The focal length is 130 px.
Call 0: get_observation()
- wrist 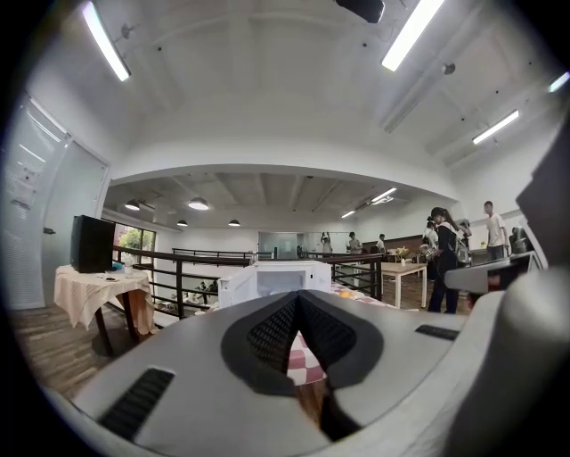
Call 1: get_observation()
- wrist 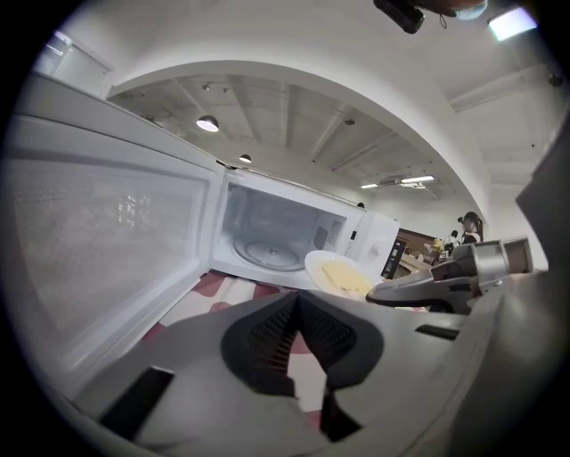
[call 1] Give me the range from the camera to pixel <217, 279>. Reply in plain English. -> From where the picture was taken, pixel <217, 279> is about 0.9 ft away.
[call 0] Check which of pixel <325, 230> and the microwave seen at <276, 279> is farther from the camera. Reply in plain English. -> Between pixel <325, 230> and the microwave seen at <276, 279>, the more distant from the lens is pixel <325, 230>.
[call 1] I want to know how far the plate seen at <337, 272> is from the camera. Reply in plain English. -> From the lens, the plate seen at <337, 272> is about 0.6 ft away.
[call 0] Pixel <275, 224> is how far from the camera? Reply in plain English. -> Pixel <275, 224> lies at roughly 16.4 ft from the camera.
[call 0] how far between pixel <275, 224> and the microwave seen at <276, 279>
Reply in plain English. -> Between pixel <275, 224> and the microwave seen at <276, 279>, the distance is 13.6 ft.
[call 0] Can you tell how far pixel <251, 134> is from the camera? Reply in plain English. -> Seen from the camera, pixel <251, 134> lies at a depth of 5.2 ft.
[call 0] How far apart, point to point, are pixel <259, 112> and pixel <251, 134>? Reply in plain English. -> Going straight from pixel <259, 112> to pixel <251, 134> covers 1.4 ft.
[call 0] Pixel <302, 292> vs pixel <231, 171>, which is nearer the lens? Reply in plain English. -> Between pixel <302, 292> and pixel <231, 171>, the one closer to the camera is pixel <302, 292>.
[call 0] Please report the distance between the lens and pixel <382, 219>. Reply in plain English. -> Pixel <382, 219> lies at roughly 16.6 ft from the camera.
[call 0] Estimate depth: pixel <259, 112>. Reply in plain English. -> The range from the camera to pixel <259, 112> is 5.3 ft.
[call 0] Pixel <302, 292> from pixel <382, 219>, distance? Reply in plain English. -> The actual distance between pixel <302, 292> and pixel <382, 219> is close to 20.6 ft.
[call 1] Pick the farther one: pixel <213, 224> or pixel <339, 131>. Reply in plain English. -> Comparing pixel <213, 224> with pixel <339, 131>, the object at greater depth is pixel <339, 131>.
